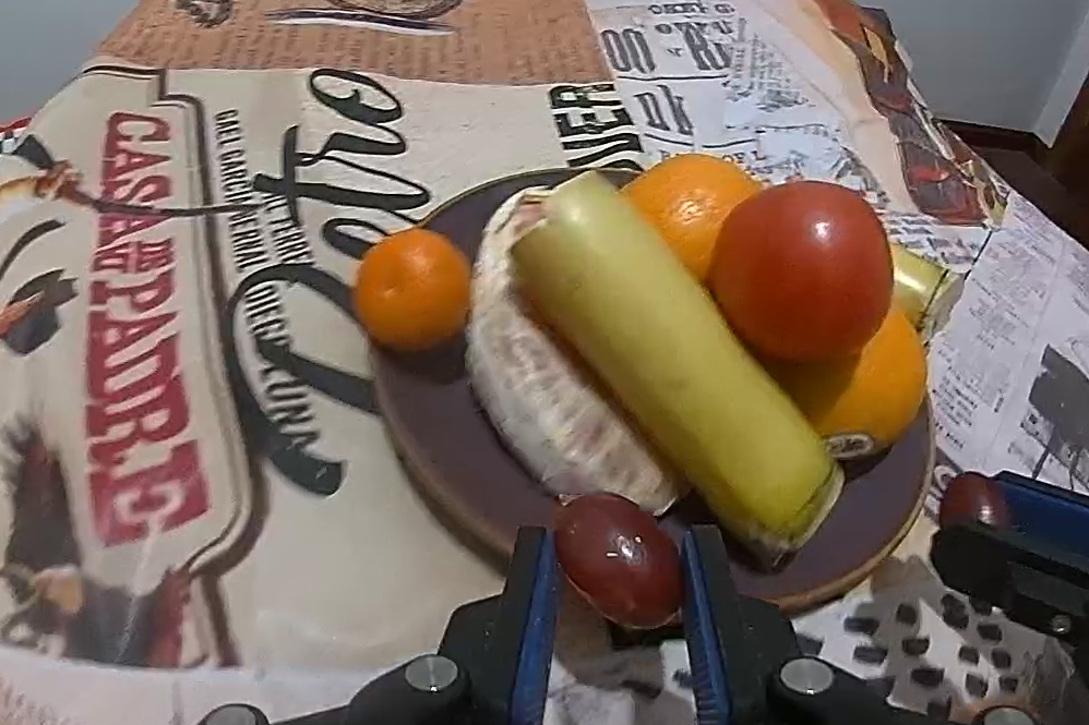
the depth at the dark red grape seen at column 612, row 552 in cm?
Approx. 11.3 centimetres.

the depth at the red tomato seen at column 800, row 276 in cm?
Approx. 15.1 centimetres.

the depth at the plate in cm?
Approx. 16.8 centimetres.

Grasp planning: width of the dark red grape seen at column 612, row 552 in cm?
Approx. 1.8 centimetres.

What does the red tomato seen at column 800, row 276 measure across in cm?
Approx. 4.5 centimetres.

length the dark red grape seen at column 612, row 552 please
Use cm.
Approx. 2.8 centimetres.

